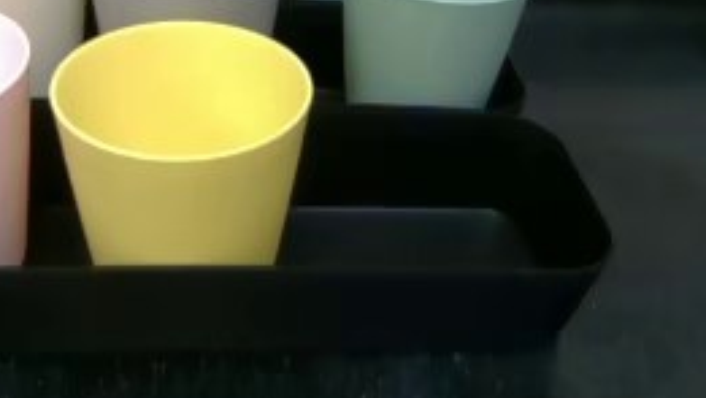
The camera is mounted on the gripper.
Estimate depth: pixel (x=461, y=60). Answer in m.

0.36 meters

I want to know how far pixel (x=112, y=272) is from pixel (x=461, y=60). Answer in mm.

170 millimeters

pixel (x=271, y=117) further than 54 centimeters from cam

Nope

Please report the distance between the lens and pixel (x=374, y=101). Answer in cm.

38 centimeters

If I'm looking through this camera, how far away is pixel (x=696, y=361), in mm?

319 millimeters

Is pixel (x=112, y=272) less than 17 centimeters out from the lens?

Nope

